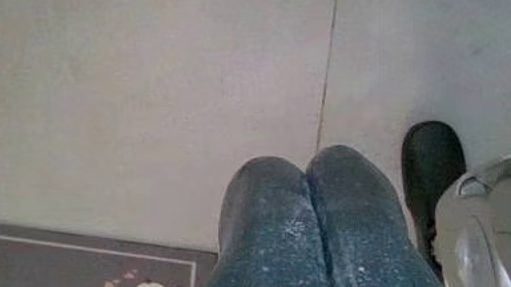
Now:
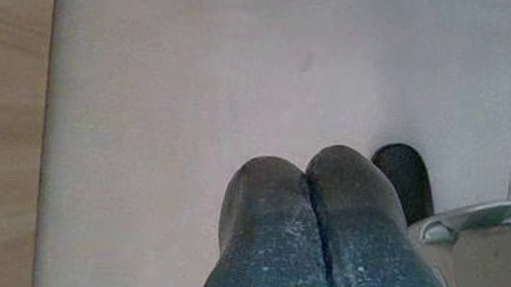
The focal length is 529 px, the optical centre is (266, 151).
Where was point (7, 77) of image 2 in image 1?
out of view
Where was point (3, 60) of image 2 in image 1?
out of view
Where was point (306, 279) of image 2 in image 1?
on the gripper
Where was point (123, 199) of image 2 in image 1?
out of view
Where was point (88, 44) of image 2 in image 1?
out of view
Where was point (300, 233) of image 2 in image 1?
on the gripper
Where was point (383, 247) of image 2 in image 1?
on the gripper
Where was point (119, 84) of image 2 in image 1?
out of view
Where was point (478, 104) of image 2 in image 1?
[295, 6]
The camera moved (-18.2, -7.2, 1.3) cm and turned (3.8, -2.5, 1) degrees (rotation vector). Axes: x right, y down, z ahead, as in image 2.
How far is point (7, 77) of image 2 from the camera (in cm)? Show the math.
Same point in image 1: out of view, so can't triangulate
Estimated depth ≈ 55.6 cm
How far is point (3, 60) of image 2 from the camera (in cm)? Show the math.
Same point in image 1: out of view, so can't triangulate
Estimated depth ≈ 54.5 cm
